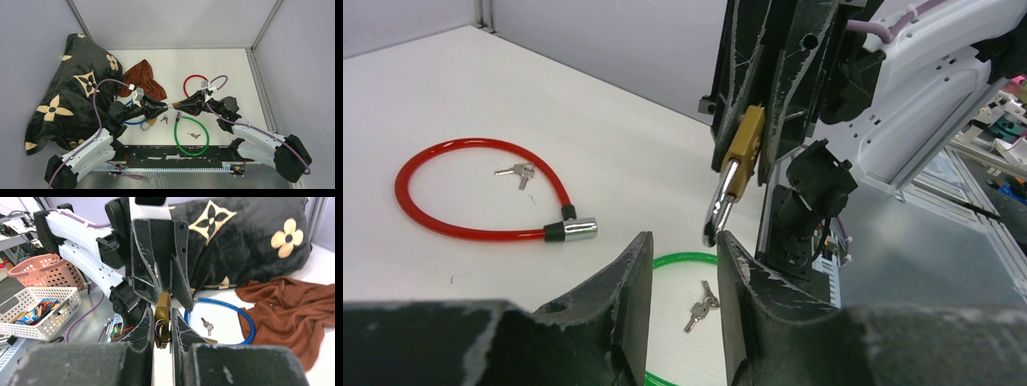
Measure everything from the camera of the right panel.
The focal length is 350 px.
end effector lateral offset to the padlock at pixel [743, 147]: Right: 2.5 cm.
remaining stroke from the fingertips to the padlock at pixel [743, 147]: 3.0 cm.
